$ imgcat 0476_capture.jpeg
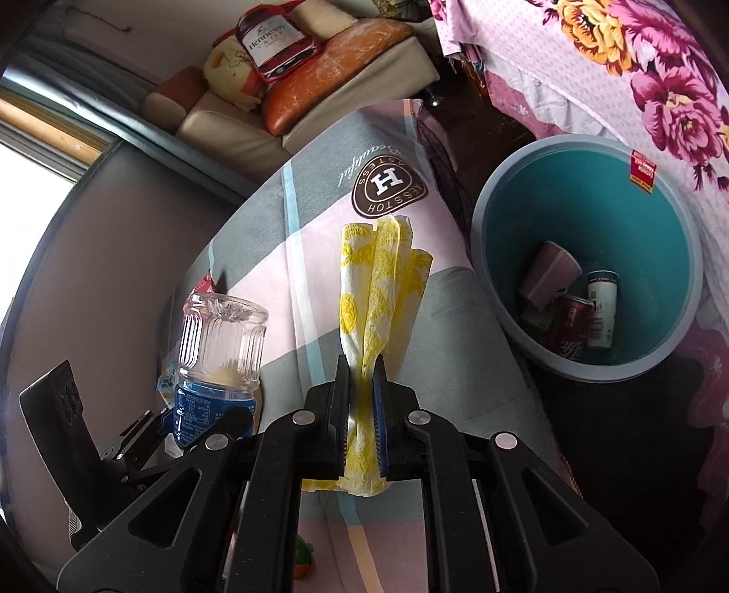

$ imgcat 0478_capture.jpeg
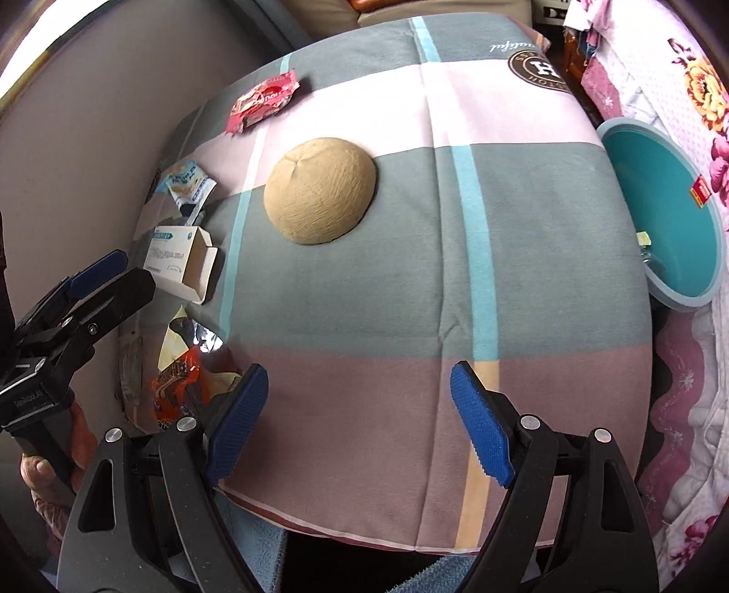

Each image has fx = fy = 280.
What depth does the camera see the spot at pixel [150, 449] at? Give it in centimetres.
~5.8 centimetres
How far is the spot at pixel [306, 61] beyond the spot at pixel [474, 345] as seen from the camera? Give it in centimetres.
~14.2 centimetres
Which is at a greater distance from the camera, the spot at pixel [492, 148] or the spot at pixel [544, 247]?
the spot at pixel [492, 148]
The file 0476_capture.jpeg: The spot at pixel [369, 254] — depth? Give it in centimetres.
~13.0 centimetres
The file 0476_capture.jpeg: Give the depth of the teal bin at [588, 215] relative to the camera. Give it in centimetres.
~25.6 centimetres
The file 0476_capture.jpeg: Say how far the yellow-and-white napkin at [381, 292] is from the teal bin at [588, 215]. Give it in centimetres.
~32.5 centimetres
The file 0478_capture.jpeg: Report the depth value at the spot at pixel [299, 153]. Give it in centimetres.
~19.9 centimetres
